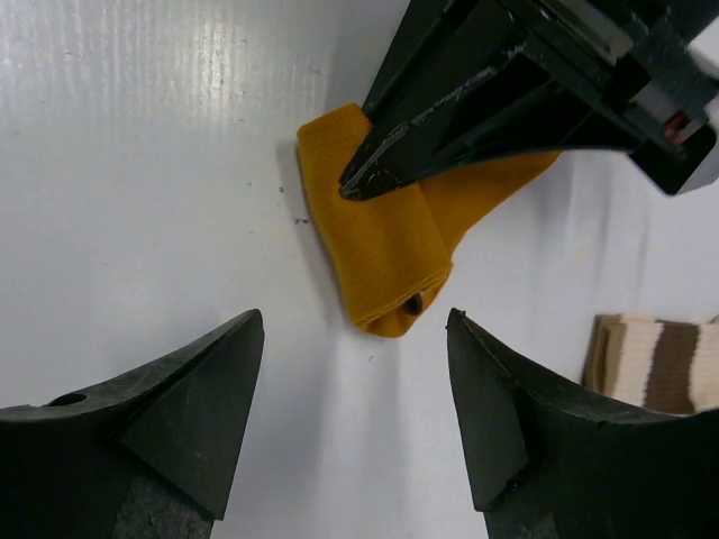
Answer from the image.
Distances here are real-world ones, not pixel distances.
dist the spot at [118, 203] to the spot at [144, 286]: 0.032 m
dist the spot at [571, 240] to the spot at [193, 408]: 0.249 m
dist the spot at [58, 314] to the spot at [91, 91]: 0.078 m
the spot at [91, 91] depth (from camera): 0.148 m
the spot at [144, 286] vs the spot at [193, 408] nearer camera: the spot at [193, 408]
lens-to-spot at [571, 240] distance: 0.275 m
